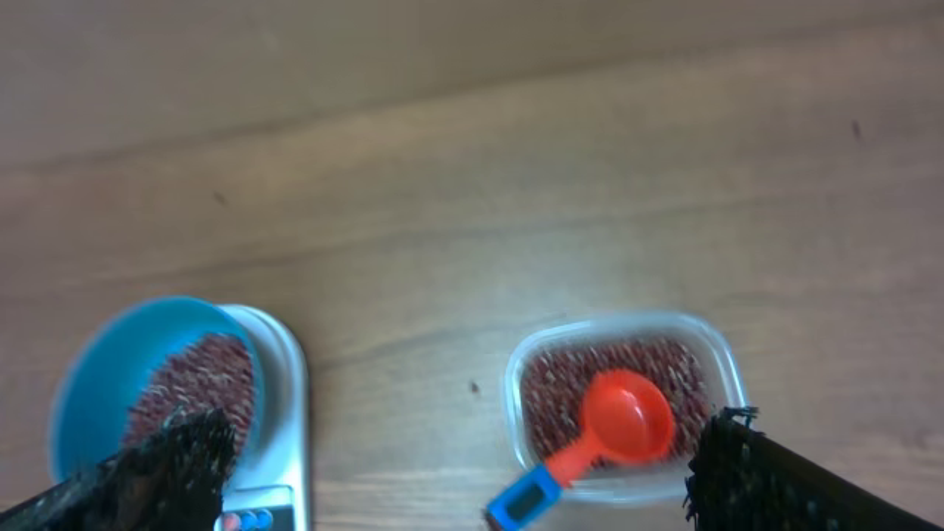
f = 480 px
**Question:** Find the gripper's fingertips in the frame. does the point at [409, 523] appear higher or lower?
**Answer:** lower

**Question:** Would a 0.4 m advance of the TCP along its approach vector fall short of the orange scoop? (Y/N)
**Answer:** N

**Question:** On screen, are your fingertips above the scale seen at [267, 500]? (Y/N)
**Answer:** Y

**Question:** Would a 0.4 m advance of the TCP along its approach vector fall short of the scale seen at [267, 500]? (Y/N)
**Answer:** N

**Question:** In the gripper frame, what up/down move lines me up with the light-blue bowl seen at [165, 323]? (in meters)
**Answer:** 0.141 m down

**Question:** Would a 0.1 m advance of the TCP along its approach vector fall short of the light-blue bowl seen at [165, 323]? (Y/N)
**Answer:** Y

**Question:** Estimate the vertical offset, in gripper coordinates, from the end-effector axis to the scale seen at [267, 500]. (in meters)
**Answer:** 0.270 m down

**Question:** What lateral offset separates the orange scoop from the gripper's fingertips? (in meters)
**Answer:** 0.112 m right

